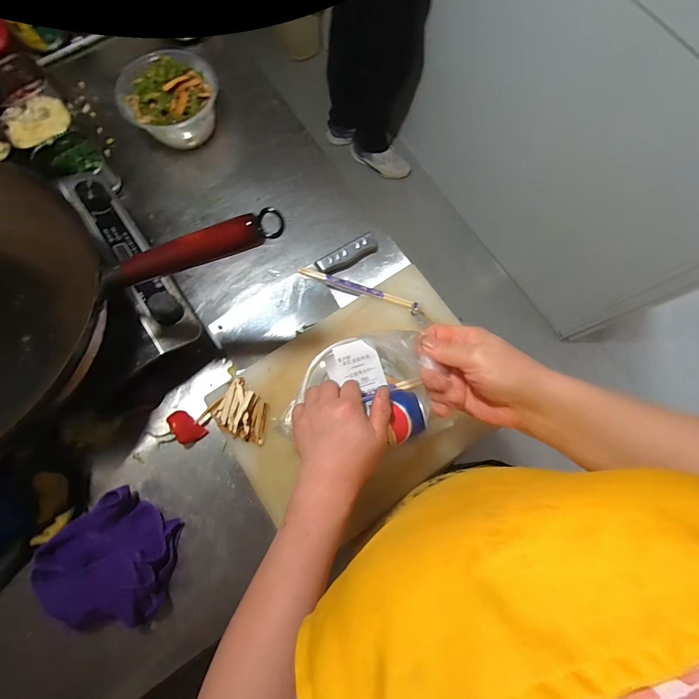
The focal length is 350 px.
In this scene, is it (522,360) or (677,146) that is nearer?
(522,360)

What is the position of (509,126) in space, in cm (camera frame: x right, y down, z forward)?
(53.1, -74.2, 115.0)

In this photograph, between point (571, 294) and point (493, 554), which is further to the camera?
point (571, 294)

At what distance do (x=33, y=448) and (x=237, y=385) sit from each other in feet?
0.912

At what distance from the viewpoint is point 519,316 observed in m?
1.422

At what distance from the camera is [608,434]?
0.275 m

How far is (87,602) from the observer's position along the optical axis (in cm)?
41.2

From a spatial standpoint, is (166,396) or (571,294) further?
(571,294)

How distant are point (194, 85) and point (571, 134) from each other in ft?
3.295

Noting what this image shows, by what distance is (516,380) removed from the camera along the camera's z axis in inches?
11.10

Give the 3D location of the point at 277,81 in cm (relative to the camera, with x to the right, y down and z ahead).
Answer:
(-33.3, -124.6, 160.5)

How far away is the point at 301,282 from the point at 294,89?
5.238 feet

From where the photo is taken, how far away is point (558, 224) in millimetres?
1182

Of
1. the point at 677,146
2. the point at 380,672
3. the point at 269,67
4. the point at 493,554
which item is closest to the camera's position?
the point at 380,672

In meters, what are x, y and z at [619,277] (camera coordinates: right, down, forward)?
(0.853, -0.228, 1.093)

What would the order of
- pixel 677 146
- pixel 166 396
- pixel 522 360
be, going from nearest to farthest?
pixel 522 360
pixel 166 396
pixel 677 146

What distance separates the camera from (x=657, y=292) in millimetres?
1026

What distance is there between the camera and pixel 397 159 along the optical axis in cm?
152.3

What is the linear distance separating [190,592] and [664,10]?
1.317 metres

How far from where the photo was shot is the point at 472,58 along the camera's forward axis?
111.5 cm

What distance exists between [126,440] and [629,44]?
1.275 metres

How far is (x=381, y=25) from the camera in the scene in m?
1.165

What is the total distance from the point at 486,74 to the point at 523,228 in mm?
514
